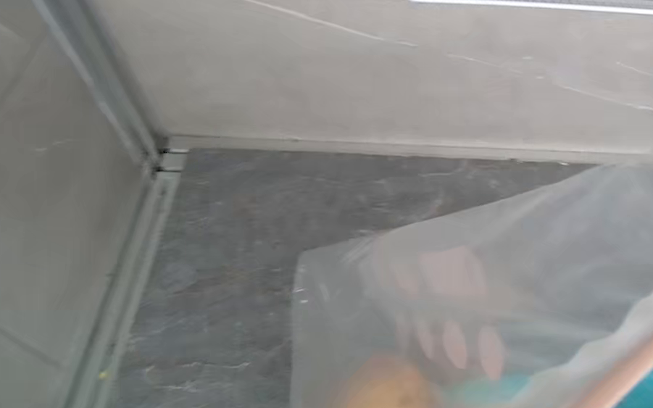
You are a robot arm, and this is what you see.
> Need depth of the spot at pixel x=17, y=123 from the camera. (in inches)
21.7 inches.
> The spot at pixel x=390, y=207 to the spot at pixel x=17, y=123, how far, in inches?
15.2 inches.
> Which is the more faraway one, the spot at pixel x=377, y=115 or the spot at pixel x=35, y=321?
The spot at pixel x=377, y=115.
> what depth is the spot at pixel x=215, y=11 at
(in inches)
23.3 inches.
